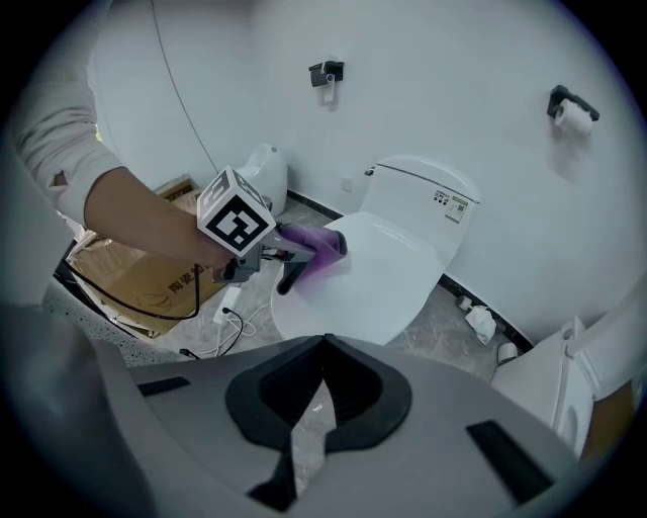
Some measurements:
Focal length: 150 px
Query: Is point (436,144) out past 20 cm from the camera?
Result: yes
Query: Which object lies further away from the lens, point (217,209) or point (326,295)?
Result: point (326,295)
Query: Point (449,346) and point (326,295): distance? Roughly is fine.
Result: 76 cm
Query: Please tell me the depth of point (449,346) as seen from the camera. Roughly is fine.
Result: 58 cm
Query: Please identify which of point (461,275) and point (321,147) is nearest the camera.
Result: point (461,275)
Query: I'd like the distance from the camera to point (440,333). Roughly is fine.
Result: 63 cm
